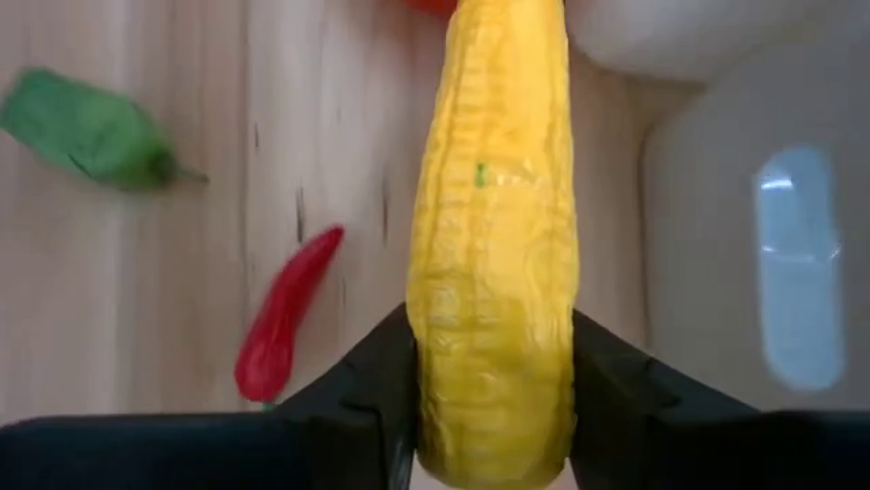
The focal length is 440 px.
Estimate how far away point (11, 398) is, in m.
0.116
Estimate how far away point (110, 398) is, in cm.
12.1
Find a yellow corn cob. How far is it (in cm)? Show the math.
Position in the image: (492, 232)
Endpoints: (411, 245), (577, 245)
Size in pixels = 577 - 411 = 166 px
True size ≈ 3.3 cm
Depth = focal length × true size / size in pixels = 440 × 3.3 / 166 = 8.7 cm
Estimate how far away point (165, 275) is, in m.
0.127
